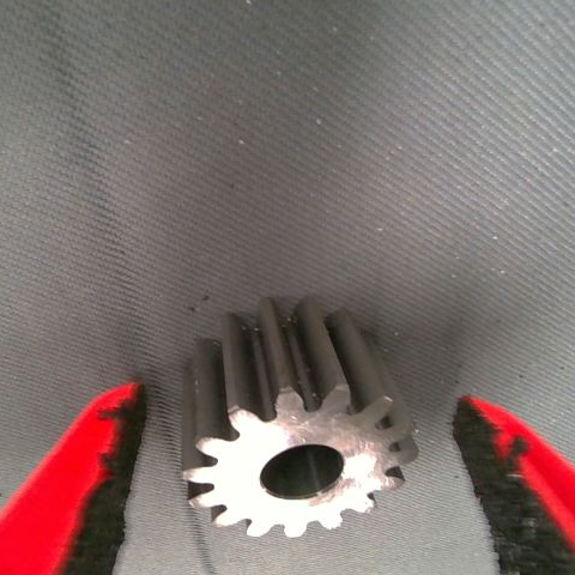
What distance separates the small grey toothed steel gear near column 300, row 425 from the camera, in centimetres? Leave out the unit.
7.3
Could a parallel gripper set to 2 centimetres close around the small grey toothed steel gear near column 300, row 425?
No.
